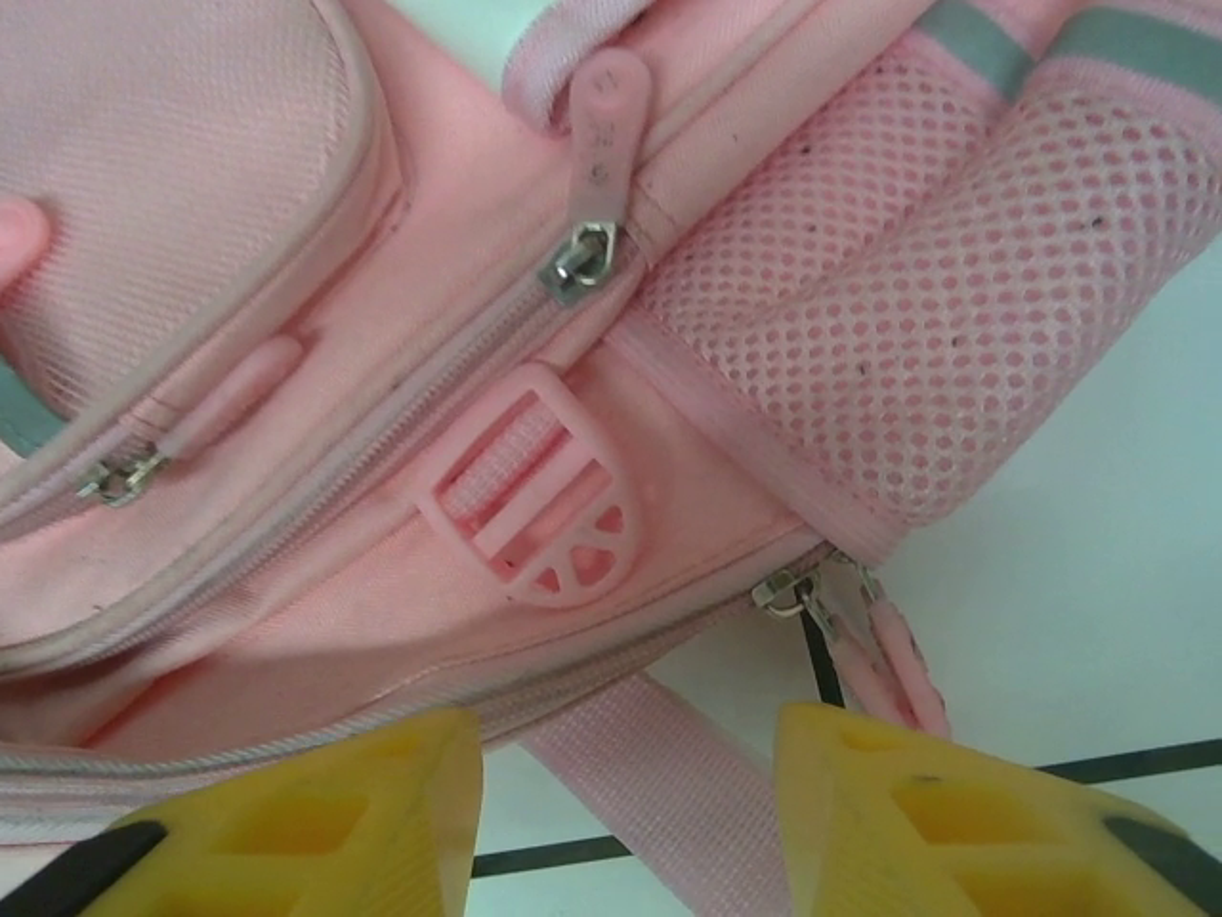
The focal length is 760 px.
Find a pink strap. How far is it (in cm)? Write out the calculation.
Pixel: (661, 784)
Edges: (633, 851), (736, 747)
Size in pixels = √((736 - 633)² + (851 - 747)²) = 146 px
True size ≈ 2.8 cm
Depth = focal length · true size / size in pixels = 760 · 2.8 / 146 = 14.6 cm
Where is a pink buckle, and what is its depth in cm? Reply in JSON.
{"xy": [535, 488], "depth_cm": 12.6}
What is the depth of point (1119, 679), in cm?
13.2
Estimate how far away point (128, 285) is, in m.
0.137
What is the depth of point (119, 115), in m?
0.146
